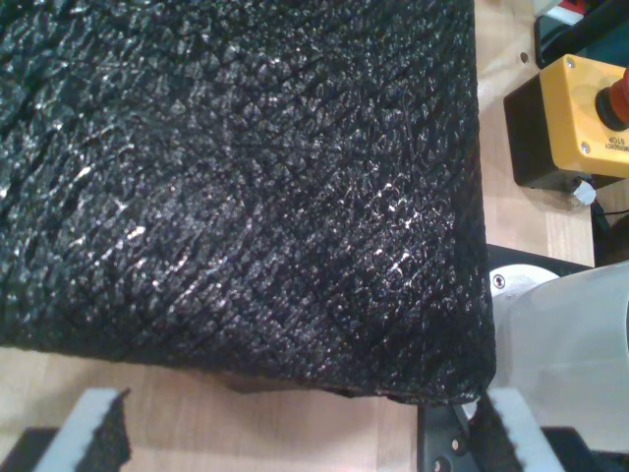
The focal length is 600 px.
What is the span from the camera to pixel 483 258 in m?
0.27

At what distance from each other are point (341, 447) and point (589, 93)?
260 millimetres

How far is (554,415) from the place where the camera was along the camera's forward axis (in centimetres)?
28.8

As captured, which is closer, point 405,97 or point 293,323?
point 293,323

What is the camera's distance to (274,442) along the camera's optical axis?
30.2cm

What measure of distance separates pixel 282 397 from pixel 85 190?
157mm

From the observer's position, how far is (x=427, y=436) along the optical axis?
13.00 inches

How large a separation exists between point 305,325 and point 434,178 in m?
0.09

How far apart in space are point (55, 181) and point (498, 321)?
0.813ft

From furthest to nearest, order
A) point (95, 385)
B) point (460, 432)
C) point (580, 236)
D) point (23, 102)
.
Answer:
point (580, 236), point (460, 432), point (95, 385), point (23, 102)

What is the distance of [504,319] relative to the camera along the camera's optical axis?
0.34 meters

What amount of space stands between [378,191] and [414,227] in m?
0.02

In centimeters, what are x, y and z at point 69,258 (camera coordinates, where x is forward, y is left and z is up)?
(19.5, 8.0, -0.6)

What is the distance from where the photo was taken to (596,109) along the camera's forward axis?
37.3 centimetres

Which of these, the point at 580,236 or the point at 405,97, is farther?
the point at 580,236

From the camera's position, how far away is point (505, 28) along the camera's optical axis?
45.0 cm

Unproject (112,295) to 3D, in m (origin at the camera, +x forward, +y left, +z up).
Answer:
(0.199, 0.067, -0.018)

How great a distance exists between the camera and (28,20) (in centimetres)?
21.5

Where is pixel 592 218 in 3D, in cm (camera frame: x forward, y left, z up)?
(43.6, -20.0, 1.6)

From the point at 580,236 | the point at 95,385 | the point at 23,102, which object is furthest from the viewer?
the point at 580,236

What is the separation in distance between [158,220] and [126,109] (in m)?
0.04

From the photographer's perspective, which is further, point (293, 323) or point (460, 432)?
point (460, 432)

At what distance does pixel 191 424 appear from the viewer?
28.9 centimetres
